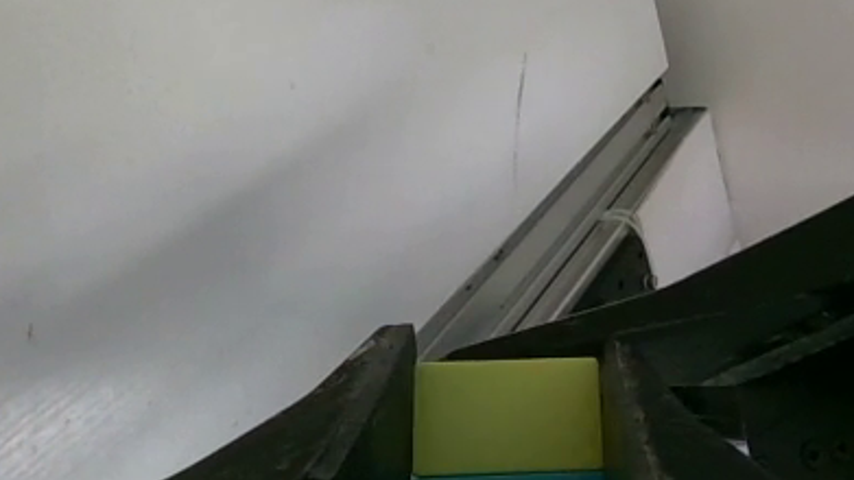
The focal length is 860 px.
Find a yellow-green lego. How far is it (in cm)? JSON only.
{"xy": [492, 417], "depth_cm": 14.2}
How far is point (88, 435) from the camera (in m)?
0.283
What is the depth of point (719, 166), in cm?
79.6
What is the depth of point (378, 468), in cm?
11.1
